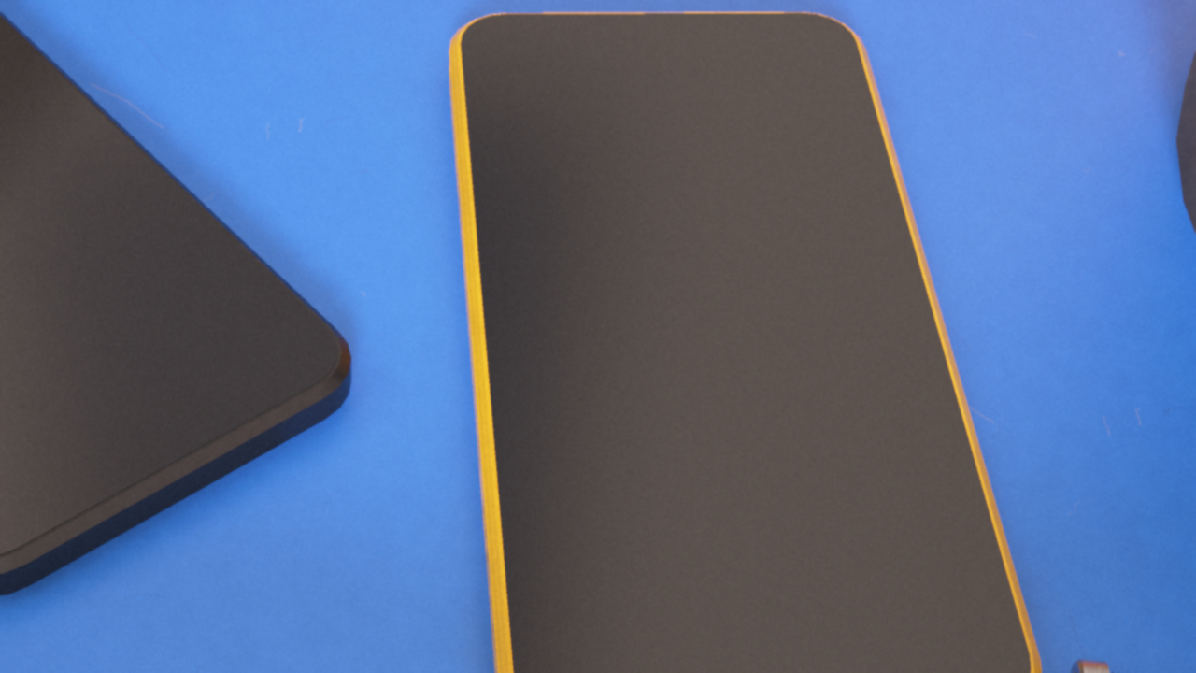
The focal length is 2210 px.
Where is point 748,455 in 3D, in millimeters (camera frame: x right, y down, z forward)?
(23, 18, 335)

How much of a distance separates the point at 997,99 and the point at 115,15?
0.542ft

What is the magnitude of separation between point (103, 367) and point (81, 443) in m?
0.016

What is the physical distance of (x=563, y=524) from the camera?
0.323 m

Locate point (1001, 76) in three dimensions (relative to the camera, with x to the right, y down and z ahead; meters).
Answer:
(0.076, -0.049, 0.417)

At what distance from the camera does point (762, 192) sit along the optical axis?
1.236 feet

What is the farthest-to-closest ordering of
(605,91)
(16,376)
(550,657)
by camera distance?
(605,91) > (16,376) > (550,657)

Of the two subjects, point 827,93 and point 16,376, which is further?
point 827,93

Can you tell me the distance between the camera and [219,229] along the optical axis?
361 millimetres

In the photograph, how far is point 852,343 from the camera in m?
0.353

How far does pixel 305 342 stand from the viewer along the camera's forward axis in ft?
1.130

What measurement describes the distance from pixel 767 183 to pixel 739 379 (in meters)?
0.047

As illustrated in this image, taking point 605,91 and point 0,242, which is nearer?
point 0,242

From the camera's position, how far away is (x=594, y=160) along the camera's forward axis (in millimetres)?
379

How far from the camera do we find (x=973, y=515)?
32.9 cm

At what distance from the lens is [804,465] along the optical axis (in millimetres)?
334

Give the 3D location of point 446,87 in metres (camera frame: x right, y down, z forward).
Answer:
(-0.028, -0.045, 0.403)

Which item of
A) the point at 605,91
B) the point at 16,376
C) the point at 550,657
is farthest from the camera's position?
the point at 605,91

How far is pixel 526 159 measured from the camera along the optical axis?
14.89 inches

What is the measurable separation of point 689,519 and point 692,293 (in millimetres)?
47

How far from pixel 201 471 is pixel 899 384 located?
109 millimetres

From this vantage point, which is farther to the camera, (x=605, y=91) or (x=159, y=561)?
(x=605, y=91)

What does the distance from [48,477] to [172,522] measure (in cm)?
1.9
